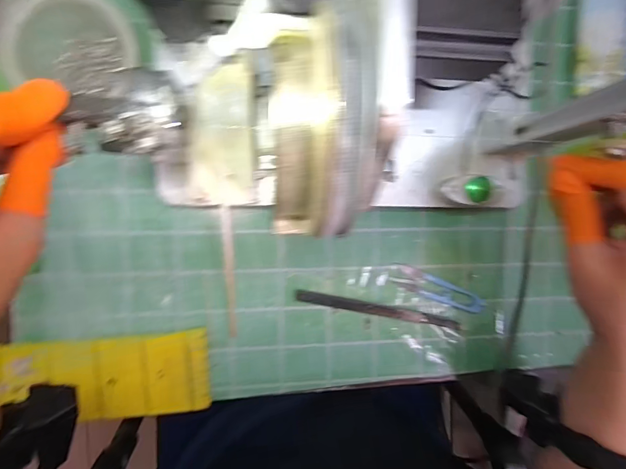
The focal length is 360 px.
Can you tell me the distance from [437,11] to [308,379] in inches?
12.93

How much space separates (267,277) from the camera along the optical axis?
1.142 feet

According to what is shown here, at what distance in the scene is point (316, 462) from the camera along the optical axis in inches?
16.68

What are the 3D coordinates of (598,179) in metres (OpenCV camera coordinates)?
(0.194, -0.037, 0.241)

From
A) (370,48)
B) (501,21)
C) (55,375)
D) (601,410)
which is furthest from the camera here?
(55,375)

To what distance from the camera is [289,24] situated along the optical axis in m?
0.168

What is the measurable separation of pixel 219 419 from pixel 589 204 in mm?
427

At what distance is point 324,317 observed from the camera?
1.172 feet

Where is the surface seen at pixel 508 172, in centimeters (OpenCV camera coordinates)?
(19.4, -6.1, 35.2)

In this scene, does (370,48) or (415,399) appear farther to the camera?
(415,399)

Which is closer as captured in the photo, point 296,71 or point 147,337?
point 296,71

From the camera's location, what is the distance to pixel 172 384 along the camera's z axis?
327mm

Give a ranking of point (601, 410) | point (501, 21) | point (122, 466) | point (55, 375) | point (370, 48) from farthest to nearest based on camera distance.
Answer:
1. point (122, 466)
2. point (55, 375)
3. point (601, 410)
4. point (501, 21)
5. point (370, 48)

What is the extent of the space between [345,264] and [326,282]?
0.027m

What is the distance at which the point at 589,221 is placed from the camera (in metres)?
0.246

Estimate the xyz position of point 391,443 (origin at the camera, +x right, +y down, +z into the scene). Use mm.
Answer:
(94, 253, 425)

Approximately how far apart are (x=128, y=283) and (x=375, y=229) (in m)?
0.243

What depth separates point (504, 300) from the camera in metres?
0.372

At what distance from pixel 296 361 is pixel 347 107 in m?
0.279

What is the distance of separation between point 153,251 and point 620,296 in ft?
1.220

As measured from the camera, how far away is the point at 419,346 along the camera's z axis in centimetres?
36.7

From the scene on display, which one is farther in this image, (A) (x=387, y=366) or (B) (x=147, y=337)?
(A) (x=387, y=366)

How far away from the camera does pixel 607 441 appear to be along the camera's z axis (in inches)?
10.94
